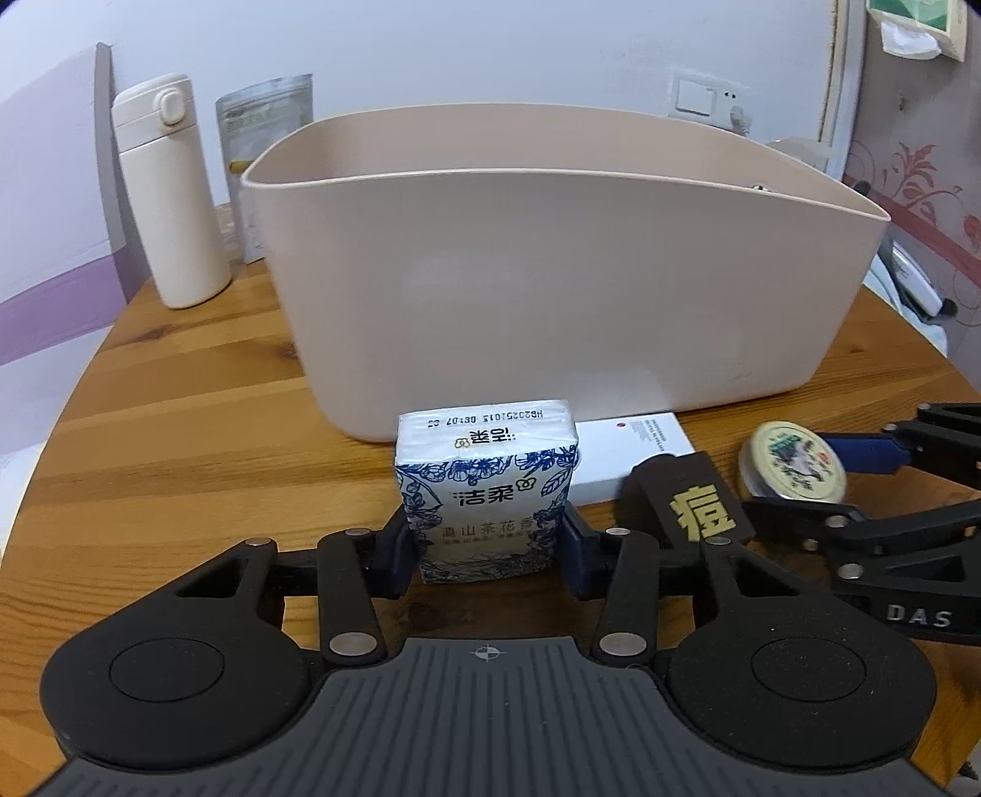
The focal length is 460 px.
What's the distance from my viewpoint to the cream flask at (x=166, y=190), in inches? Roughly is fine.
Its depth is about 9 inches.
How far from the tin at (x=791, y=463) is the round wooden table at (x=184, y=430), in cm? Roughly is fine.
Estimated: 29 centimeters.
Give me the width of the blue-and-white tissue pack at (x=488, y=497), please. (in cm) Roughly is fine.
Something like 4 centimeters.
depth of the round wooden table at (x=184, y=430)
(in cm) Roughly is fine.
Estimated at 21 centimeters.
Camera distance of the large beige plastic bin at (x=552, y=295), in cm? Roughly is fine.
14 centimeters from the camera.
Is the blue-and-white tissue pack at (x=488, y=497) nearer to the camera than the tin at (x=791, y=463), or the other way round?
I'd say the blue-and-white tissue pack.
